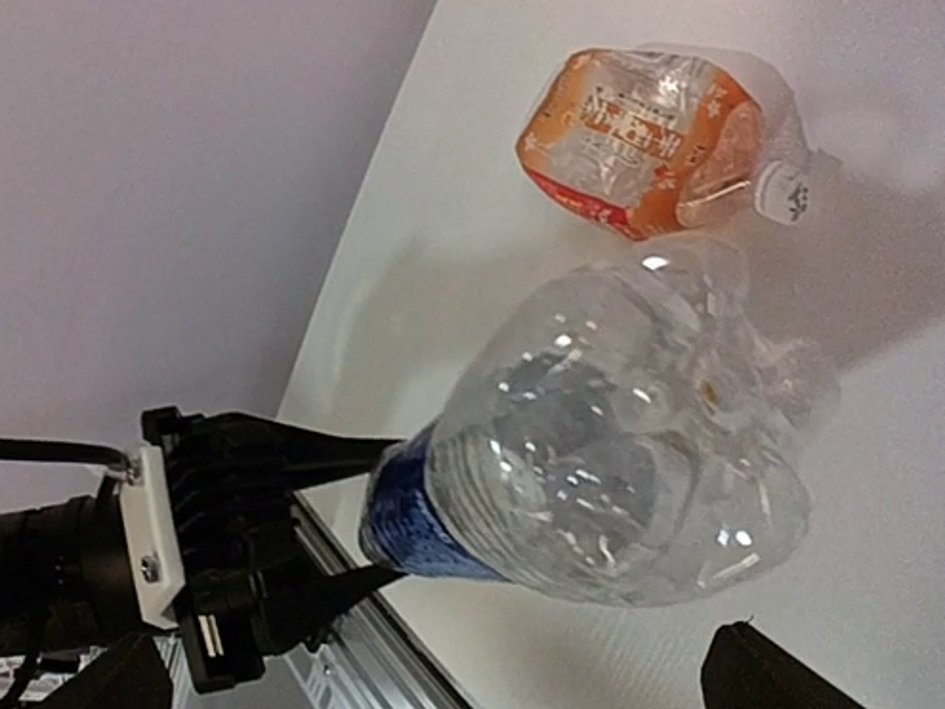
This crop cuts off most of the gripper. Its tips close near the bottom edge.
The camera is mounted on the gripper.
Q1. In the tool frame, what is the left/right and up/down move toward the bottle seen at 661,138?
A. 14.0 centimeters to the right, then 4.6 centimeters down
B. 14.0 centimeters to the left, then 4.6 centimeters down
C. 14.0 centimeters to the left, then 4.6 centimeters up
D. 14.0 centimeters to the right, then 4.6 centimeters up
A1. D.

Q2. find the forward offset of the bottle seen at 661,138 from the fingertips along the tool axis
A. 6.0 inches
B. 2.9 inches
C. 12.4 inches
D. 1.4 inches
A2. C.

